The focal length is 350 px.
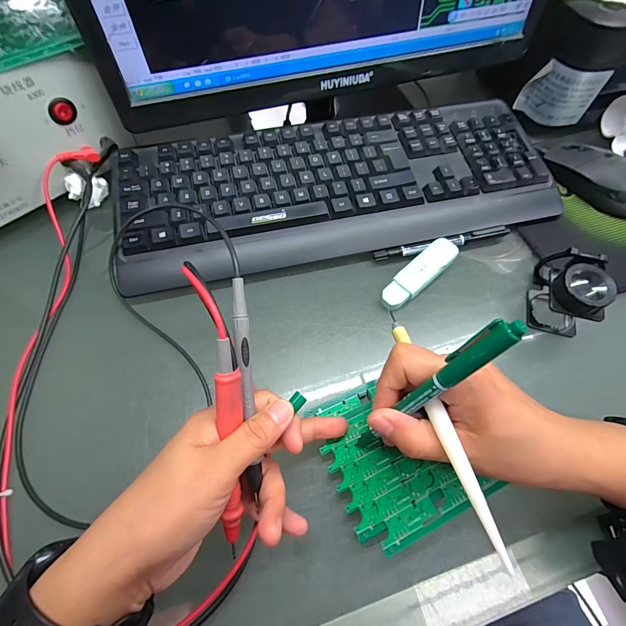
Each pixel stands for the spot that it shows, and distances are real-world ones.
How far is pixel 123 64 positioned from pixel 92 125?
7.5 centimetres

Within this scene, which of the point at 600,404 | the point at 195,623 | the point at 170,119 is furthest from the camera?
the point at 170,119

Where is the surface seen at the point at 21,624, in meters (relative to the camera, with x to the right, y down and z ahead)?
(-0.125, 0.134, 0.151)

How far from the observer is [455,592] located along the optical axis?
0.743ft

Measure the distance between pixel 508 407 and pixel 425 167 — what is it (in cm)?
26.6

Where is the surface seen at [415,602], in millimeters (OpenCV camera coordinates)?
(65, 185, 224)

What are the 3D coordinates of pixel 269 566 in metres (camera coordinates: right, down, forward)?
(-0.028, 0.163, 0.226)

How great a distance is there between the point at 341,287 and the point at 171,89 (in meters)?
0.239

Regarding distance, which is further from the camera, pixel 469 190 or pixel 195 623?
pixel 469 190

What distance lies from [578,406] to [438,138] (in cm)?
29.0

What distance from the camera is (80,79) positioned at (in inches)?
12.22

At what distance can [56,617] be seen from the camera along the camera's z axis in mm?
150

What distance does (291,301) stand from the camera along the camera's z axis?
0.319m

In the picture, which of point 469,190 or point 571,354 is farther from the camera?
point 469,190

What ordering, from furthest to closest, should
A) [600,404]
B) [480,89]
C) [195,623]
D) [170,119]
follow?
[480,89] > [170,119] > [600,404] > [195,623]

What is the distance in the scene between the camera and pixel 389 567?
0.742ft

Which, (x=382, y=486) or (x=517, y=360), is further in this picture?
(x=517, y=360)

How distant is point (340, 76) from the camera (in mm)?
356

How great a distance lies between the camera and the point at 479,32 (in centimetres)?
37.2

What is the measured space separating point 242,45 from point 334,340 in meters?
0.517

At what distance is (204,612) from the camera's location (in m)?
0.205

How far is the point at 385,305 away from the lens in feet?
1.024

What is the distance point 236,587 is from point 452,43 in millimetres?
518
